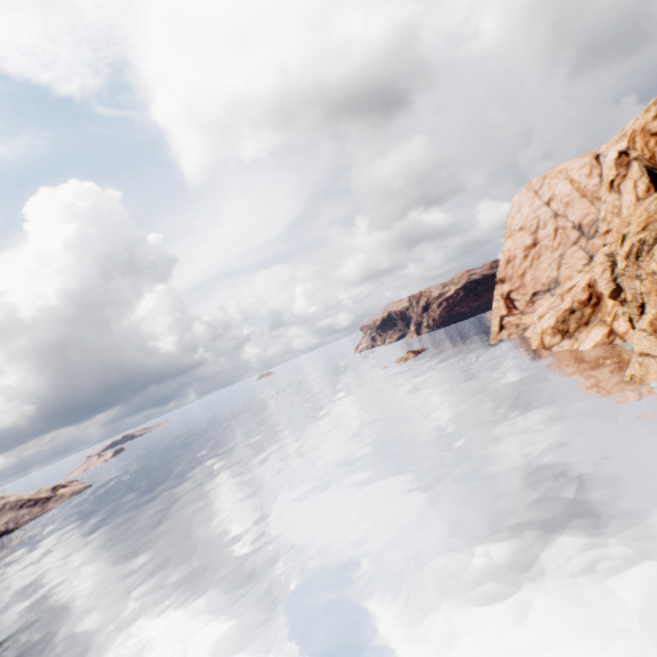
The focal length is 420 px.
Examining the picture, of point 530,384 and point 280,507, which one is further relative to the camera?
point 530,384

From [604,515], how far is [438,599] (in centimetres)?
1028

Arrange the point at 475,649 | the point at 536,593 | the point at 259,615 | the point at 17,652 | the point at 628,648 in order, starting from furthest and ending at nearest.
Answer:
1. the point at 17,652
2. the point at 259,615
3. the point at 536,593
4. the point at 475,649
5. the point at 628,648

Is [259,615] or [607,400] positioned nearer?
[259,615]

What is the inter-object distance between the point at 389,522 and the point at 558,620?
15.3m

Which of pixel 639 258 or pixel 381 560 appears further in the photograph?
pixel 639 258

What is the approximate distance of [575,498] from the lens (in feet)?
88.7

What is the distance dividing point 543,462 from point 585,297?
35417 millimetres

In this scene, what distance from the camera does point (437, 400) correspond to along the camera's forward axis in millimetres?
62025

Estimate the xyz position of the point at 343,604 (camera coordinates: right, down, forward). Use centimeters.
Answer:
(80, 1645, 2606)

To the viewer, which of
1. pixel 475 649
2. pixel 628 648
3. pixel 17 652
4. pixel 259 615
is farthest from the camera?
pixel 17 652

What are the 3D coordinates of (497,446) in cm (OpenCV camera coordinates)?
(1481, 1042, 3863)

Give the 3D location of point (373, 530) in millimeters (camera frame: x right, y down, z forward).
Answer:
(3354, 15366, 33190)

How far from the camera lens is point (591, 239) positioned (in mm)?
78039

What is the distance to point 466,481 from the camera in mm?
34823

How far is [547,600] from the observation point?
2045 centimetres

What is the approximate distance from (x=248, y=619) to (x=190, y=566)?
1484 cm

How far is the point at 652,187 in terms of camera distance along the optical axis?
2228 inches

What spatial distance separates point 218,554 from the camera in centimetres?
4069

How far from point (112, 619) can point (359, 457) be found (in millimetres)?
28284

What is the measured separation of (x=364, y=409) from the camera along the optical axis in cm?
7572

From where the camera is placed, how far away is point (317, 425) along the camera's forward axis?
78989mm

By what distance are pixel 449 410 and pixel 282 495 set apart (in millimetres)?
23048
